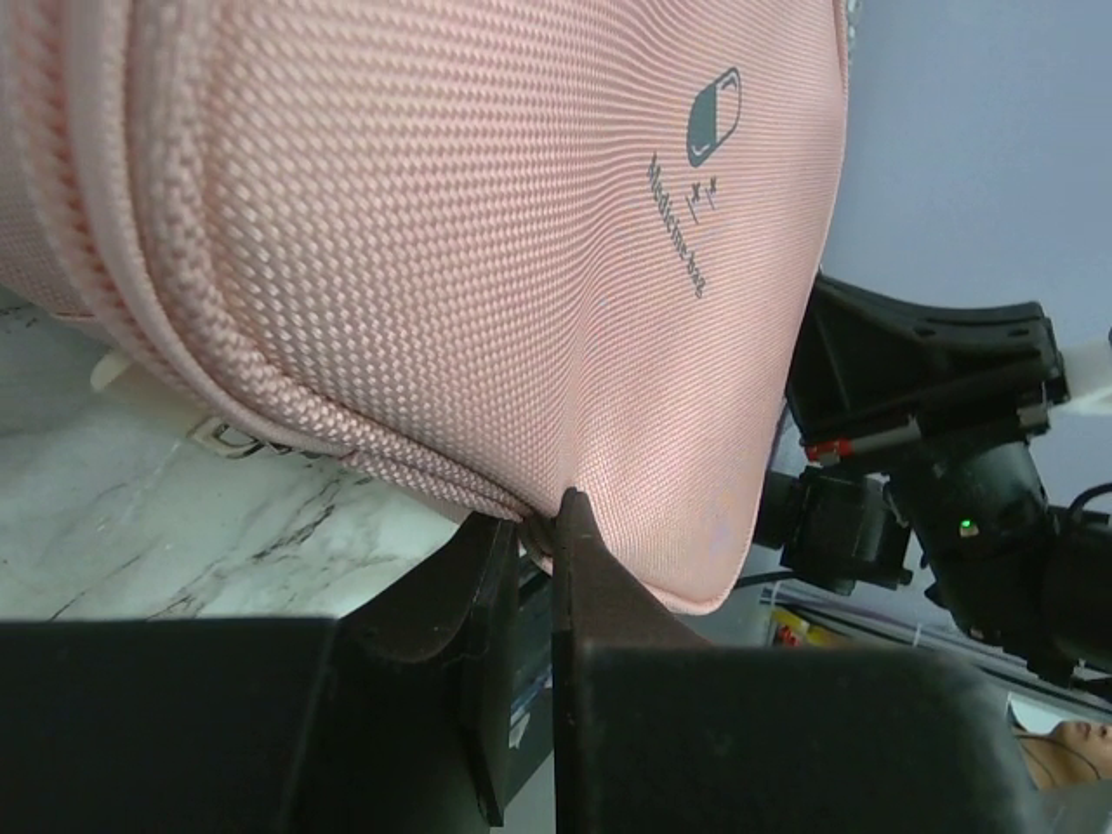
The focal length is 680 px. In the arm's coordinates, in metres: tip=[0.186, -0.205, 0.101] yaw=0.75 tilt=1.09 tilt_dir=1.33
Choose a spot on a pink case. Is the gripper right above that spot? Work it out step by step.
Pink case: pixel (483, 252)
Where the gripper would land: (272, 433)
Offset right in the picture ≈ -0.025 m (as if seen from straight overhead; perspective puts the point's pixel right of the landing spot)
Offset up in the picture ≈ 0.059 m
Picture right, in the arm's axes = (cos(yaw), sin(yaw)) = (cos(0.75), sin(0.75)) = (0.732, 0.682)
Picture up, in the arm's axes = (-sin(yaw), cos(yaw)) = (-0.682, 0.732)
Move = offset right · picture right + offset up · picture up = -0.025 · (0.732, 0.682) + 0.059 · (-0.682, 0.732) = (-0.059, 0.026) m
Goal = tip + move = (0.186, -0.205) + (-0.059, 0.026) = (0.127, -0.179) m
Length of the move = √((-0.059)² + 0.026²) = 0.064 m
Lined up (within 0.02 m)? 0.064 ≥ 0.02, so no
